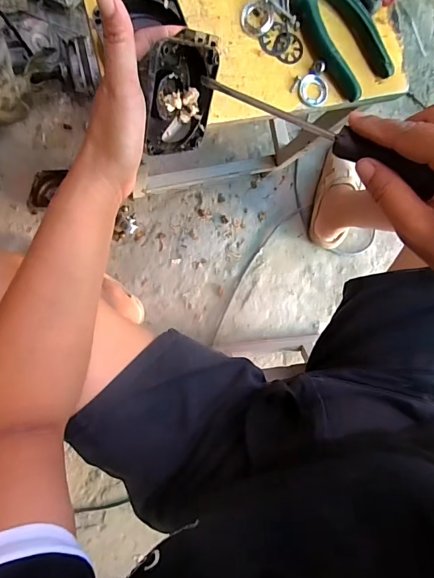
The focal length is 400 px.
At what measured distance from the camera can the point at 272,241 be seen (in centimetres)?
87.0

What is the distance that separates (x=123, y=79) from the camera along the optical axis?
0.268 meters

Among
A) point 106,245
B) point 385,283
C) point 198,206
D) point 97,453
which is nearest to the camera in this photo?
point 106,245

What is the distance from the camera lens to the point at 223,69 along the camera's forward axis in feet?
1.357

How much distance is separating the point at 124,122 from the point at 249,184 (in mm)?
614

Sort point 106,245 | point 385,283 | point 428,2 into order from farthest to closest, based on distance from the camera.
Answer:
point 428,2 → point 385,283 → point 106,245

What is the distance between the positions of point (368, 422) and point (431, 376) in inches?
4.25

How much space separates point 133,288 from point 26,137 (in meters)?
0.359

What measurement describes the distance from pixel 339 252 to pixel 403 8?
58.2cm

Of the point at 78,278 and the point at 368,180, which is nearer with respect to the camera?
the point at 368,180

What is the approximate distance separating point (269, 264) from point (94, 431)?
57.4 centimetres

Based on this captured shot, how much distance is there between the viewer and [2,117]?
74.2 centimetres

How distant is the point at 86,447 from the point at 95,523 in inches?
21.20

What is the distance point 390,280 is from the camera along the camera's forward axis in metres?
0.471

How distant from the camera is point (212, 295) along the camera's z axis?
2.755 feet

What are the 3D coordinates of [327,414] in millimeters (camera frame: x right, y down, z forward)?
(106, 122, 379)

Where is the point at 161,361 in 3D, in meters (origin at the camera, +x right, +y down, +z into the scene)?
(-0.058, 0.075, 0.410)

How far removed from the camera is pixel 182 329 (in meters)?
0.827

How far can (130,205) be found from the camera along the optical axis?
0.809 metres

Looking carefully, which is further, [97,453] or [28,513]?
[97,453]

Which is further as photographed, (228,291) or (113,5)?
(228,291)

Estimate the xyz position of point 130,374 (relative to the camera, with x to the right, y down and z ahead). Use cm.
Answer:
(-8.4, 8.4, 38.5)

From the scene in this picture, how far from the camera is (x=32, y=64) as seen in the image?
698 mm
